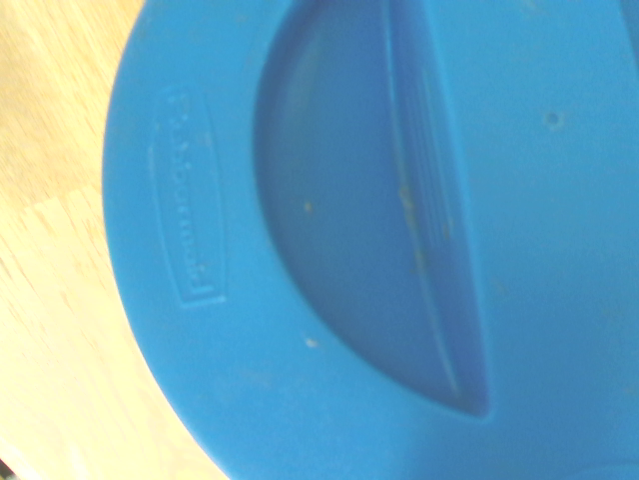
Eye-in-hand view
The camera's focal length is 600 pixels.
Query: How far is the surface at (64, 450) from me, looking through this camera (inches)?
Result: 16.9 inches
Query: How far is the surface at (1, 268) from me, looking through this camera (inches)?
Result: 13.3 inches
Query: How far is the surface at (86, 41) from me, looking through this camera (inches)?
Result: 11.0 inches
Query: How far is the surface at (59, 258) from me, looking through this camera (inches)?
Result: 13.4 inches
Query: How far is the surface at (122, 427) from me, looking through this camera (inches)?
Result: 16.6 inches
